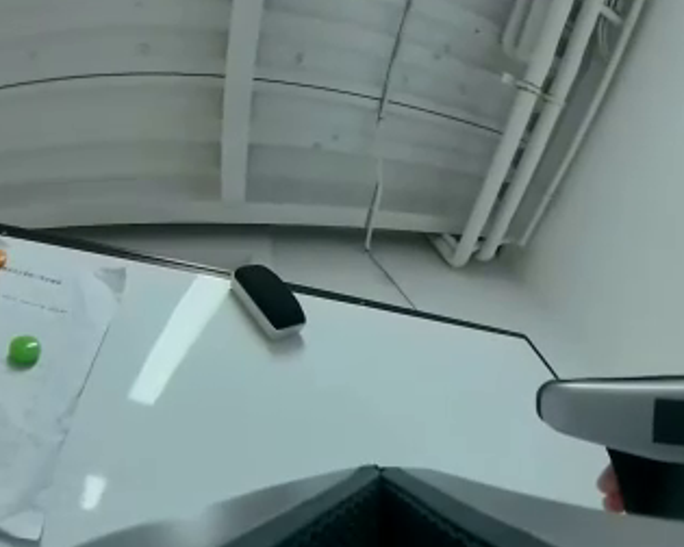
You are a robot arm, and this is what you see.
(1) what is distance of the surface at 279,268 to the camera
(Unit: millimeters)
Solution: 1464 mm
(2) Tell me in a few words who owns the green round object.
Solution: Can't tell from the photo.
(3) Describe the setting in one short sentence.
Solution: It is an indoor room with a glossy white board below a pale ceiling with exposed pipes.
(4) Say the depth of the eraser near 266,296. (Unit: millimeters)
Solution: 417 mm
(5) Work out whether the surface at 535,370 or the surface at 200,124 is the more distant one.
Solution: the surface at 200,124
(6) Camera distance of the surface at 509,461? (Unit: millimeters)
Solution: 396 mm
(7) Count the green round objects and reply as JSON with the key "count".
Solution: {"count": 1}
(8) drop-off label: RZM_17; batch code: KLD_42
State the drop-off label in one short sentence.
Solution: The drop-off label is RZM_17.
